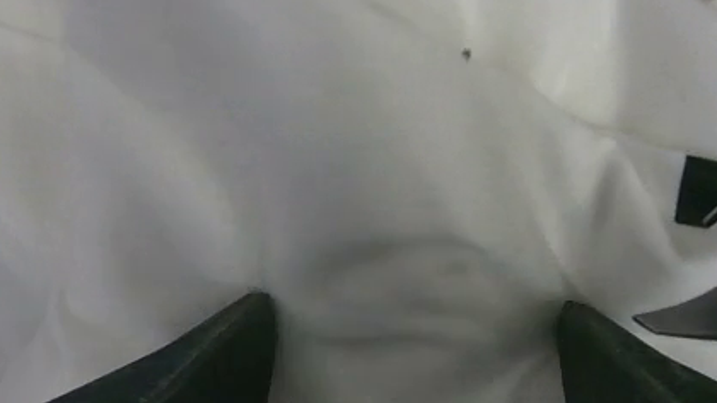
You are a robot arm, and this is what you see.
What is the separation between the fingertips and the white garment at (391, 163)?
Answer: Roughly 37 millimeters.
